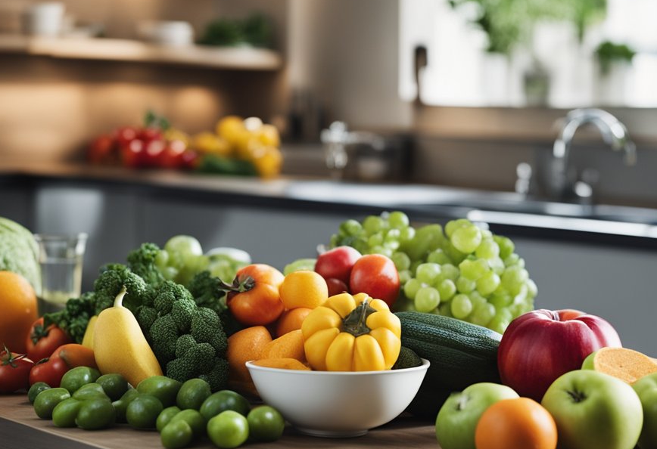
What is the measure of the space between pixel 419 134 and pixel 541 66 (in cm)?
68

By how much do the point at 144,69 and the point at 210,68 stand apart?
342 mm

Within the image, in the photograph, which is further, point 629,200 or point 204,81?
point 204,81

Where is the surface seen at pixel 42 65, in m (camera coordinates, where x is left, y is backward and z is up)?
(1.28, -5.62, 0.71)

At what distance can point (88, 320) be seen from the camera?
1.62m

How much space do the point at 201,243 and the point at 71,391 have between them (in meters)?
3.14

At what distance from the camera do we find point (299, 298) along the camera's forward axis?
59.7 inches

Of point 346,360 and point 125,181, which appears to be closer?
point 346,360

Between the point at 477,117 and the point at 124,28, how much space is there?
183cm

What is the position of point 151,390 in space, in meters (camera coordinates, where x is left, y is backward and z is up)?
(0.20, -1.39, -0.18)

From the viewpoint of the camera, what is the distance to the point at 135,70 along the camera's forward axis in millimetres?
5849

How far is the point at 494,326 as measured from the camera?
169cm

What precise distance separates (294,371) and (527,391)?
0.28 m

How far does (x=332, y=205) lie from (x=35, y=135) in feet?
7.06

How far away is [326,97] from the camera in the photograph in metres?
5.59

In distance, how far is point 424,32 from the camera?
5.16 m

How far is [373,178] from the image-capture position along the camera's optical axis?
16.7ft

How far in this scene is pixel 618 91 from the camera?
14.5 ft

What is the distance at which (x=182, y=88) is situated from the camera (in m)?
5.98

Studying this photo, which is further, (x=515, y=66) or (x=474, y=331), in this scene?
(x=515, y=66)

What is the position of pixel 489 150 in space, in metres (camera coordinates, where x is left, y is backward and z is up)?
(-0.63, -4.85, 0.29)

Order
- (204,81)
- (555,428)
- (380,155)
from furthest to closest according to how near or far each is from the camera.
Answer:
1. (204,81)
2. (380,155)
3. (555,428)

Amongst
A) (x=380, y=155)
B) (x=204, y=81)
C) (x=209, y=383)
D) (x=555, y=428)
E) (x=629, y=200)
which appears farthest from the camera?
(x=204, y=81)
